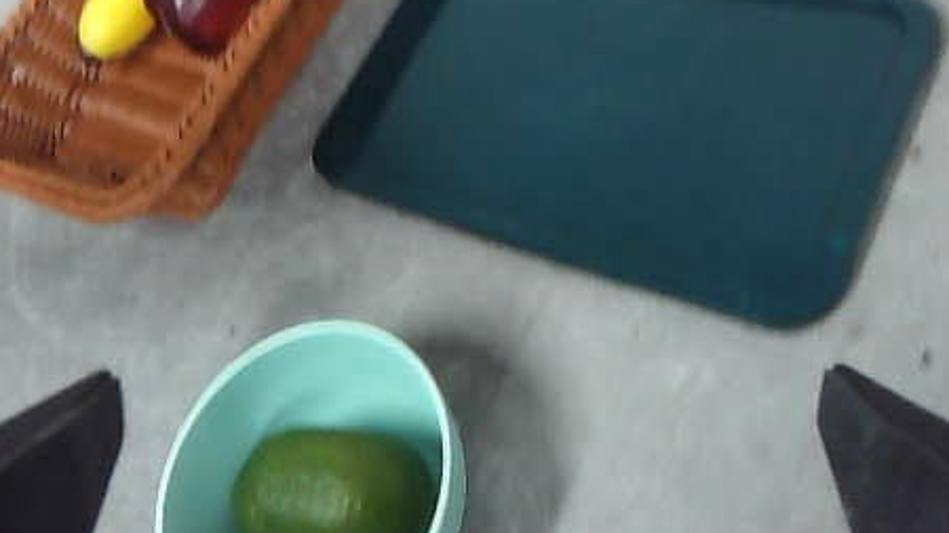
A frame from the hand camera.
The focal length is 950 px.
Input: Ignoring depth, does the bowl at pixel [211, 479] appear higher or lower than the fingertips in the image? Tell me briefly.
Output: The bowl at pixel [211, 479] is lower in the image.
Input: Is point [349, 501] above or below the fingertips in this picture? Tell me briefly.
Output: Point [349, 501] appears below the fingertips in the picture.
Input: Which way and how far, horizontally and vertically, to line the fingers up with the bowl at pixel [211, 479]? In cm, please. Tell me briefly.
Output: Go 10.0 centimetres to the left and 17.1 centimetres down.
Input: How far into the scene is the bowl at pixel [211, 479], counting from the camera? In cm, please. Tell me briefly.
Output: 36.6 centimetres or so.
